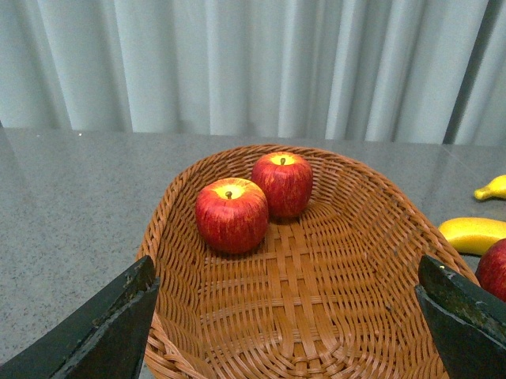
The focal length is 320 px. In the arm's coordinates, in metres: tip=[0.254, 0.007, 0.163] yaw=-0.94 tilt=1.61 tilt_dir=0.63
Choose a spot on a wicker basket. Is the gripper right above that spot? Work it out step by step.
Wicker basket: pixel (320, 304)
Where the gripper would land: below the picture
Error right in the picture: about 0.050 m
Error up in the picture: about 0.109 m
Picture right, in the arm's axes = (cos(yaw), sin(yaw)) = (cos(-0.94), sin(-0.94)) = (0.590, -0.808)
Picture up, in the arm's axes = (-sin(yaw), cos(yaw)) = (0.808, 0.590)
Move = error right * picture right + error up * picture up = 0.050 * (0.590, -0.808) + 0.109 * (0.808, 0.590) = (0.118, 0.024) m
Goal = tip + move = (0.254, 0.007) + (0.118, 0.024) = (0.372, 0.031) m
Distance to move = sqrt(0.118^2 + 0.024^2) = 0.120 m
Lined up (within 0.02 m)? 0.120 >= 0.02, so no
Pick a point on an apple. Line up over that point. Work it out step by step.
Apple: pixel (231, 205)
Where the gripper would land: below the picture
Error right in the picture: about -0.026 m
Error up in the picture: about 0.164 m
Picture right, in the arm's axes = (cos(yaw), sin(yaw)) = (cos(-0.94), sin(-0.94)) = (0.590, -0.808)
Picture up, in the arm's axes = (-sin(yaw), cos(yaw)) = (0.808, 0.590)
Move = error right * picture right + error up * picture up = -0.026 * (0.590, -0.808) + 0.164 * (0.808, 0.590) = (0.117, 0.118) m
Goal = tip + move = (0.254, 0.007) + (0.117, 0.118) = (0.371, 0.125) m
Distance to move = sqrt(0.117^2 + 0.118^2) = 0.166 m
Lined up before moving (within 0.02 m)? 0.166 >= 0.02, so no
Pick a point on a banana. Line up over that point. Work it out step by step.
Banana: pixel (471, 234)
Where the gripper would land: below the picture
Error right in the picture: about 0.223 m
Error up in the picture: about 0.188 m
Picture right, in the arm's axes = (cos(yaw), sin(yaw)) = (cos(-0.94), sin(-0.94)) = (0.590, -0.808)
Picture up, in the arm's axes = (-sin(yaw), cos(yaw)) = (0.808, 0.590)
Move = error right * picture right + error up * picture up = 0.223 * (0.590, -0.808) + 0.188 * (0.808, 0.590) = (0.283, -0.069) m
Goal = tip + move = (0.254, 0.007) + (0.283, -0.069) = (0.537, -0.062) m
Distance to move = sqrt(0.283^2 + (-0.069)^2) = 0.291 m
Lined up before moving (within 0.02 m)? 0.291 >= 0.02, so no
